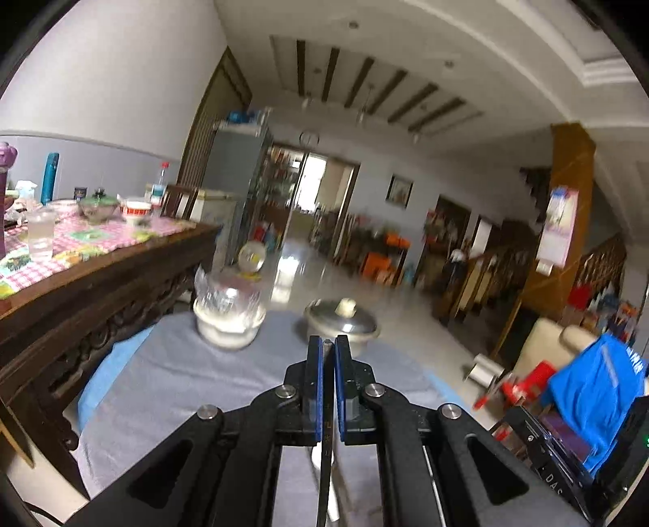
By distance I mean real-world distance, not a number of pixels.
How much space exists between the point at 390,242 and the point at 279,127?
3080 millimetres

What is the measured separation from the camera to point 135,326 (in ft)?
1.556

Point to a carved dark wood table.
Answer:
(93, 284)

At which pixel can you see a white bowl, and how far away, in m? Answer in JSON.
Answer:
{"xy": [227, 328], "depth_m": 0.510}

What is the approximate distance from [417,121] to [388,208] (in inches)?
75.74

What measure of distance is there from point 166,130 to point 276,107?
9.648ft

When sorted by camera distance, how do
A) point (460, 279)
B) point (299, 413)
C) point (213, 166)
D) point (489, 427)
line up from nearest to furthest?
1. point (299, 413)
2. point (489, 427)
3. point (213, 166)
4. point (460, 279)

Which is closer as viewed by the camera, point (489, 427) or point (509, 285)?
point (489, 427)

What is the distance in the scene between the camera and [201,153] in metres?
2.426

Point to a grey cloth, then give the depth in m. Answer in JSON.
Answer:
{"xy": [170, 377], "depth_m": 0.396}

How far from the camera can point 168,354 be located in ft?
1.489

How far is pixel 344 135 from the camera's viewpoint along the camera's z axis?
4.286 metres

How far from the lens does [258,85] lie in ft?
9.663

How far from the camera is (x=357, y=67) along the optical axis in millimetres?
2173

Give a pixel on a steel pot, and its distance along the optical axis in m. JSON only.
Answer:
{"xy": [341, 324], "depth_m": 0.633}

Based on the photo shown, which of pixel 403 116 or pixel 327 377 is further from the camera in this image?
pixel 403 116

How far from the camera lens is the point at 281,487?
10.39 inches

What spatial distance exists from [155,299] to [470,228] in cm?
598.4

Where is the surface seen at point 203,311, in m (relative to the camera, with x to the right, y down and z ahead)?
(-0.277, 0.078, 0.525)

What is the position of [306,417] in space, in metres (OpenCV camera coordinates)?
(-0.005, 0.043, 0.069)

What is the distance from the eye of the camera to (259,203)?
12.738ft
